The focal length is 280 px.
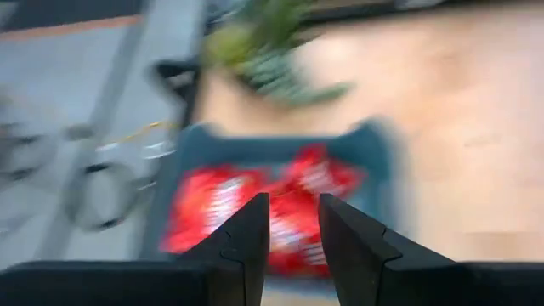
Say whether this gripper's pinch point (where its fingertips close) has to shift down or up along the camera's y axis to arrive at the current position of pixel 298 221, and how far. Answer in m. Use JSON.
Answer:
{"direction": "down", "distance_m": 0.039}

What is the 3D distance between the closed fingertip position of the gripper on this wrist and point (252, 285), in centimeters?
5.0

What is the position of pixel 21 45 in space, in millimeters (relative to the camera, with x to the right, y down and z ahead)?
(-1990, -868, 2151)

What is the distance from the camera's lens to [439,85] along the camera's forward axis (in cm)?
31.4

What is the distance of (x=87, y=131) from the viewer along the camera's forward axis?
160.7cm

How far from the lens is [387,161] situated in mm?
233

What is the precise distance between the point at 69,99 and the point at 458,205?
2163 millimetres

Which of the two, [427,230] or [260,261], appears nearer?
[260,261]

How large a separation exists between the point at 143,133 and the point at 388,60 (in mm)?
1444

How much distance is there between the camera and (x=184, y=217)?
252mm

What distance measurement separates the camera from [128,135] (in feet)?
4.976

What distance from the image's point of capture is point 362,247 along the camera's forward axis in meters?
0.067

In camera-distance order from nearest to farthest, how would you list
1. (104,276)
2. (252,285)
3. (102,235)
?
1. (104,276)
2. (252,285)
3. (102,235)

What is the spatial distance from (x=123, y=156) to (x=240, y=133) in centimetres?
135.6

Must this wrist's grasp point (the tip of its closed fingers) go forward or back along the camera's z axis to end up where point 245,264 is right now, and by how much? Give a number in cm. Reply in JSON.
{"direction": "back", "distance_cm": 5.3}

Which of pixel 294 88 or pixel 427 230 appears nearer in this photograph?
pixel 427 230

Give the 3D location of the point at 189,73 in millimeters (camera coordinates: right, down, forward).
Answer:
(-117, -114, 383)

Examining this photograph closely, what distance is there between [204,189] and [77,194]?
153.3cm

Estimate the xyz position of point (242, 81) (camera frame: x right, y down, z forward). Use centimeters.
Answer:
(-3.8, -8.9, 33.0)

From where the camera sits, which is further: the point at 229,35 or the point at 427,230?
the point at 229,35

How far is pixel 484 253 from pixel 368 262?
248mm

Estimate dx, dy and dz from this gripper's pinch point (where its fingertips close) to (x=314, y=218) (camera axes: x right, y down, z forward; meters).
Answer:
(0.025, 0.036, 0.133)

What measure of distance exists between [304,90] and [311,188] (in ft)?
0.424

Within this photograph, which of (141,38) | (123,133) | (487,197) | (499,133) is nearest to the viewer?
(487,197)

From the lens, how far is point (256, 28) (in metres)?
0.293

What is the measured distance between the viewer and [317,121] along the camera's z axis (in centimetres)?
33.1

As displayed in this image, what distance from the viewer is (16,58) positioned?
82.45 inches
